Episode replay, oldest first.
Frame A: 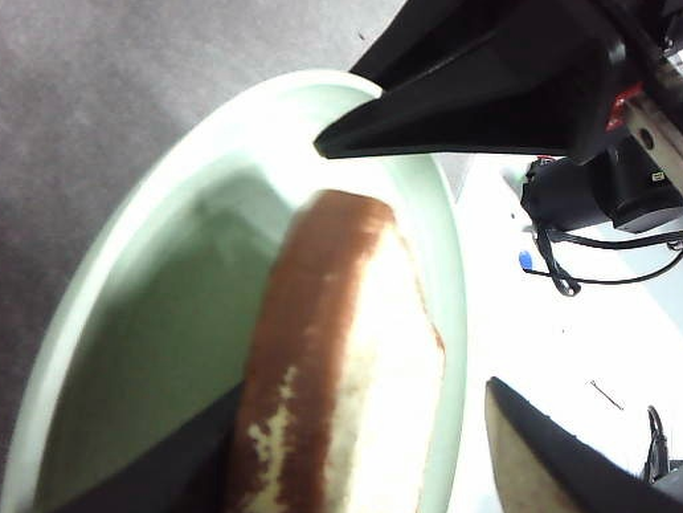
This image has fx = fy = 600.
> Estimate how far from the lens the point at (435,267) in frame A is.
25.1 cm
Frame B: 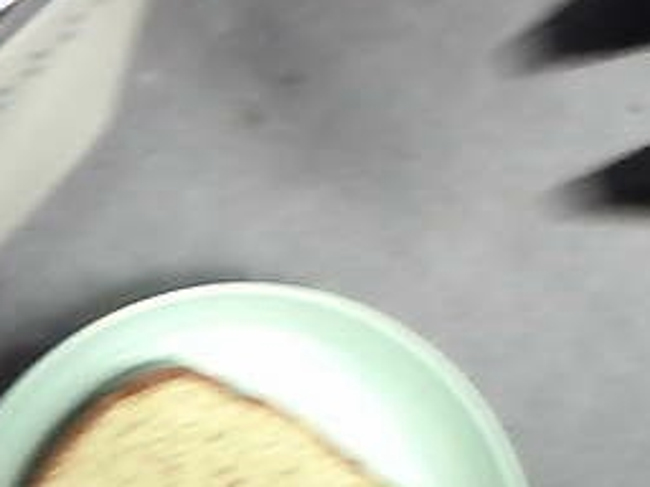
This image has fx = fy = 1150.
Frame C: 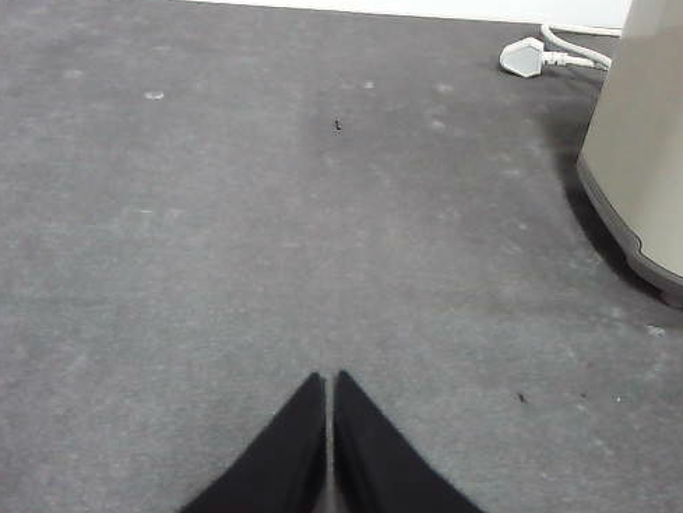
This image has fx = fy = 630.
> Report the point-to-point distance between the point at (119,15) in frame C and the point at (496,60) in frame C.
37.7 cm
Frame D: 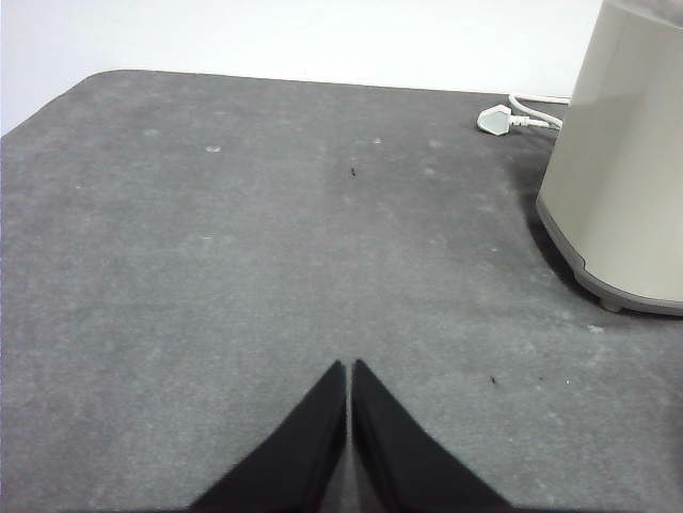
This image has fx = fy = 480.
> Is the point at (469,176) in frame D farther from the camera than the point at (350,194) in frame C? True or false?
true
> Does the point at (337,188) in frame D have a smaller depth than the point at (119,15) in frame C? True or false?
true
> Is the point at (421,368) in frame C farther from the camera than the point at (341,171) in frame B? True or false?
false
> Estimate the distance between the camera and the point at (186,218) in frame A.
14.8 cm
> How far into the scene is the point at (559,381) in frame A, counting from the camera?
47.5 cm
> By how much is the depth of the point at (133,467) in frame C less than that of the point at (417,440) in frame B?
20.6 cm
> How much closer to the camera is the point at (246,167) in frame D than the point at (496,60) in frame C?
14.1 cm
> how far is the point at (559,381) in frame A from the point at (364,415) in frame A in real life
42.5 cm
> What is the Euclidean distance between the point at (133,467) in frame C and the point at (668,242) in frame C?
26.2 cm
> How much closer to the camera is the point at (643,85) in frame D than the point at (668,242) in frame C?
4.6 cm
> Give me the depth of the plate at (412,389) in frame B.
44.8 cm
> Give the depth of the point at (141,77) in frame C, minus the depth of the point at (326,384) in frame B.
7.5 cm
